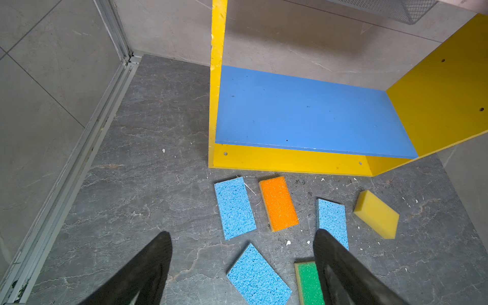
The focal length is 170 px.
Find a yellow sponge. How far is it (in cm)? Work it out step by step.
Pixel: (375, 213)
Edge pixels: (369, 225), (386, 204)
Span in pixels = √((386 − 369)² + (225 − 204)²) = 27 px
True span ≈ 7.4 cm
Depth = focal length × true span / span in pixels = 170 × 7.4 / 27 = 46.6 cm
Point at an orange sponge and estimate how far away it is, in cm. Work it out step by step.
Pixel: (280, 209)
Edge pixels: (265, 206), (291, 199)
Span in pixels = √((291 − 265)² + (206 − 199)²) = 27 px
True span ≈ 7.0 cm
Depth = focal length × true span / span in pixels = 170 × 7.0 / 27 = 44.1 cm
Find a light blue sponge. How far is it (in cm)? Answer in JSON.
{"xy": [331, 212], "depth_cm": 44.5}
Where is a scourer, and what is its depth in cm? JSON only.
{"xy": [310, 295], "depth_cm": 35.1}
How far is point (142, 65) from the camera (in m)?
0.558
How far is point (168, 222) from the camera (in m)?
0.379
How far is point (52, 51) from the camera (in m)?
0.367
